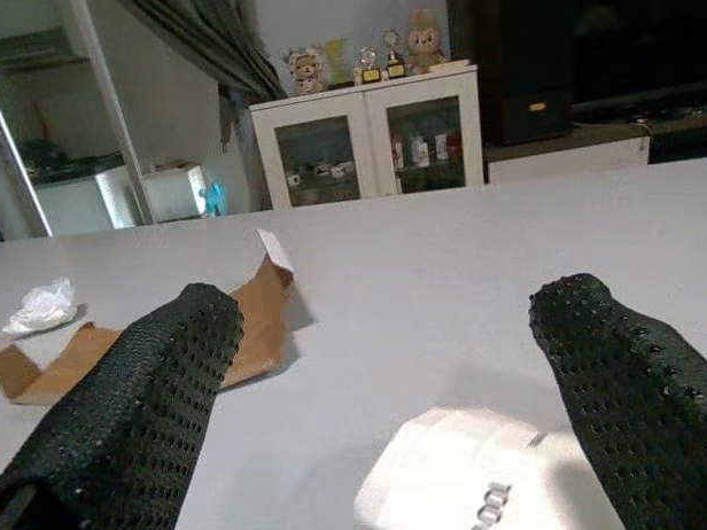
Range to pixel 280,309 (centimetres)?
35.2 cm.
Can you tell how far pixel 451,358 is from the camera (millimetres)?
305 mm.
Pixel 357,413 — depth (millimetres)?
269 mm.
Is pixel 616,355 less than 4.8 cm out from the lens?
No.
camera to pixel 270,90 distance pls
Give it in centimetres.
147.0 cm.
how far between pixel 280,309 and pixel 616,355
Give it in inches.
11.6 in.
